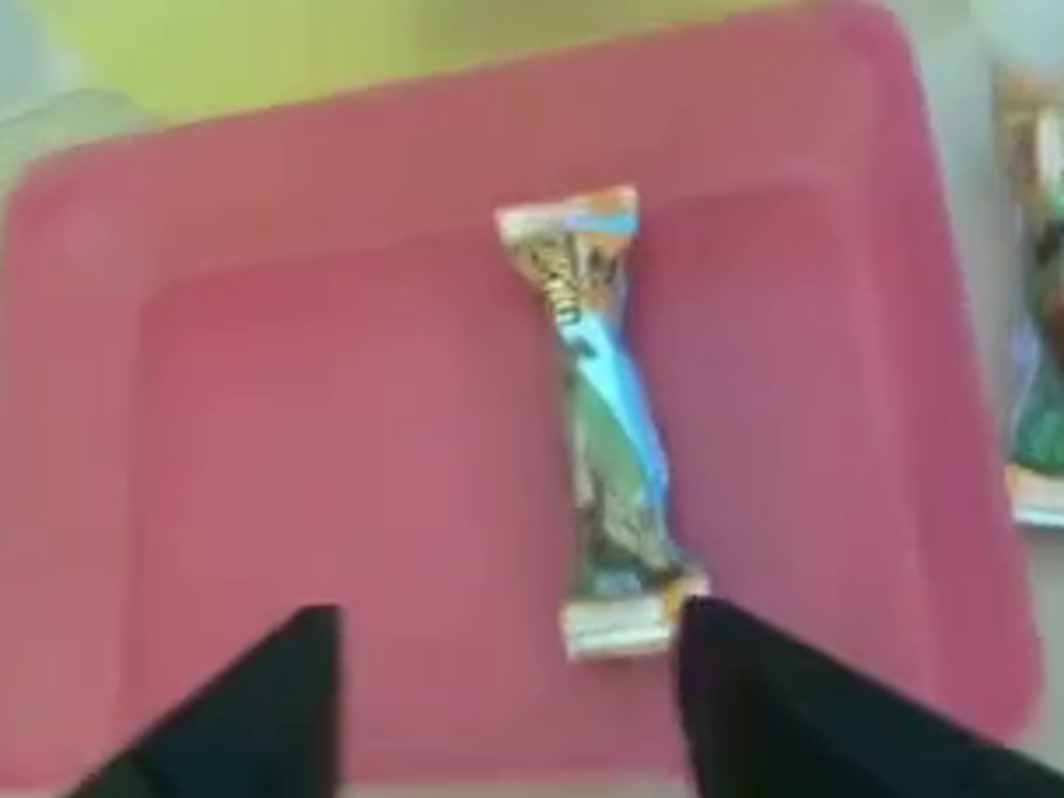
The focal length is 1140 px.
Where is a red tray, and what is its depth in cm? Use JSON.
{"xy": [274, 446], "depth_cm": 35.8}
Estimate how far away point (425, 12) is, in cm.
32.0
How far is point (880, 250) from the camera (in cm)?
32.1
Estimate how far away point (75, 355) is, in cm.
34.8
